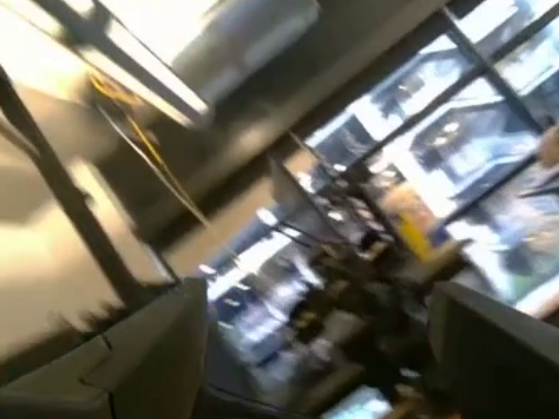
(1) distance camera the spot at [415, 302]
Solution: It's about 760 mm away.
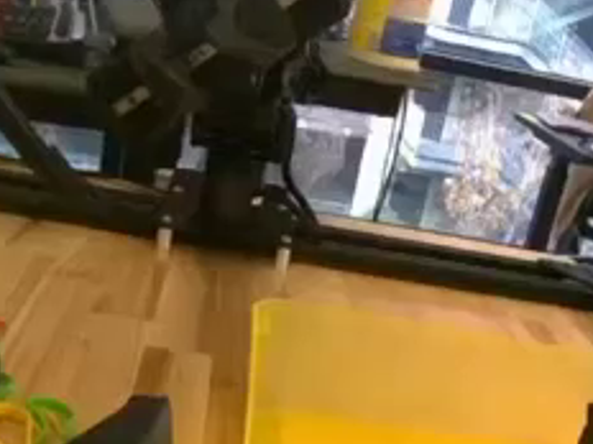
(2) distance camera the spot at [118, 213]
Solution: It's about 743 mm away.
